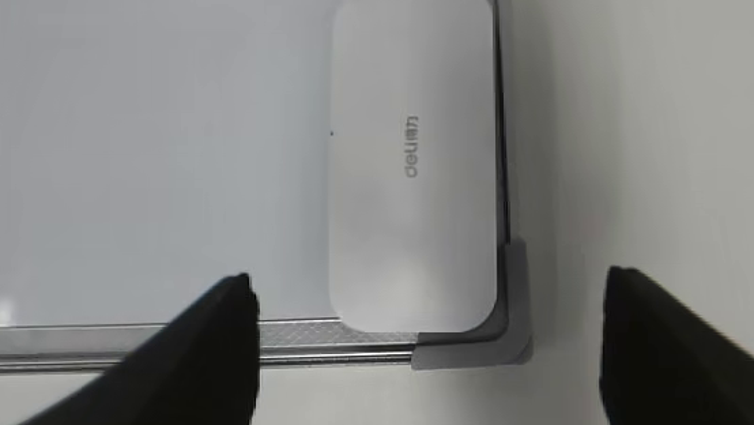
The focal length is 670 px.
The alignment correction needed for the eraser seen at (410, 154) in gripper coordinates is 0.004 meters to the left and 0.022 meters down.
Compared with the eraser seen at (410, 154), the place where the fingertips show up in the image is lower.
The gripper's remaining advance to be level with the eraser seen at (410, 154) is 0.130 meters.
